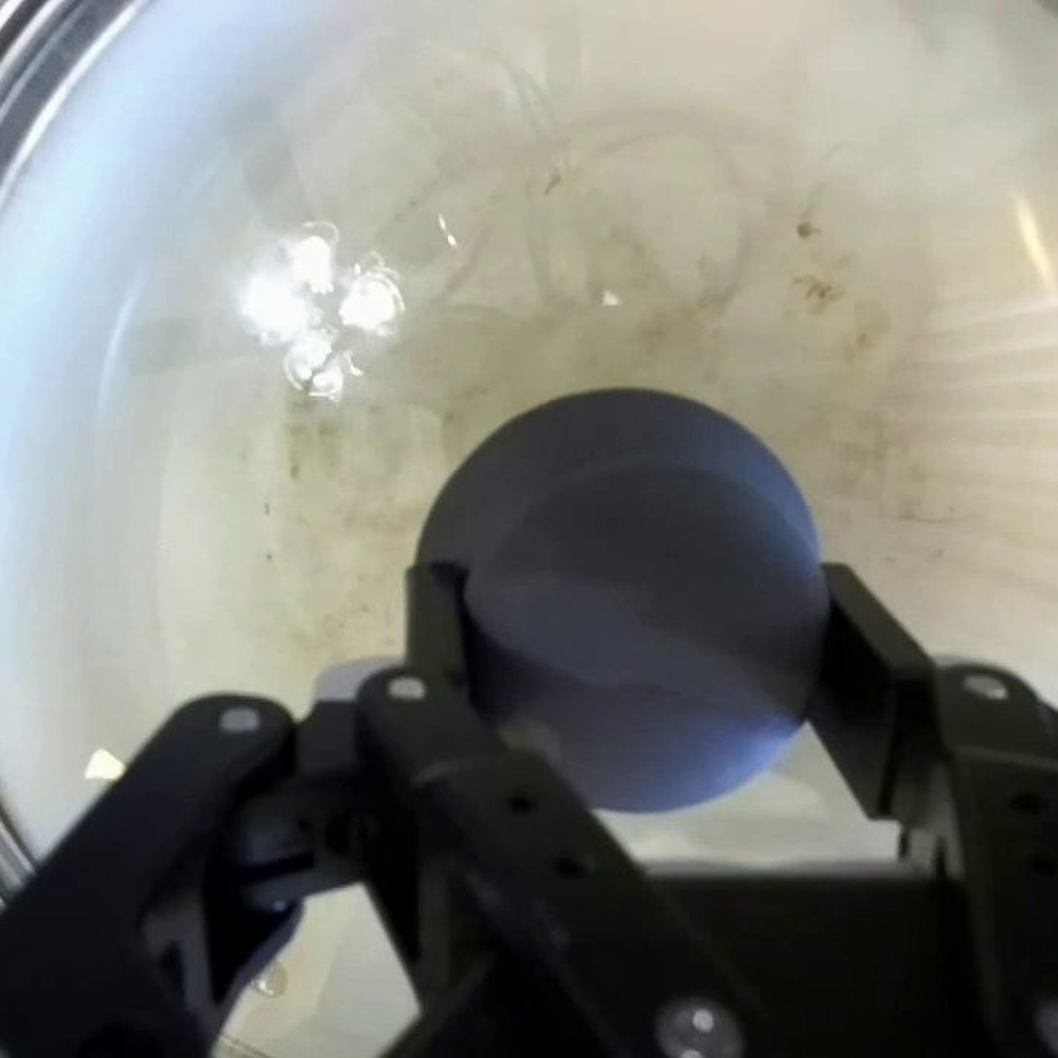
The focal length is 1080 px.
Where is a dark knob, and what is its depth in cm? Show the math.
Position in the image: (622, 443)
Opposite edges: (555, 401), (724, 792)
Size in the image = sqrt((724 - 555)**2 + (792 - 401)**2) = 426 px
Physical size ~ 6.3 cm
Depth = focal length * physical size / size in the image = 1080 * 6.3 / 426 = 16.0 cm
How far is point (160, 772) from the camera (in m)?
0.107
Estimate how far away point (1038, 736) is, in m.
0.117
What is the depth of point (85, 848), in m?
0.096
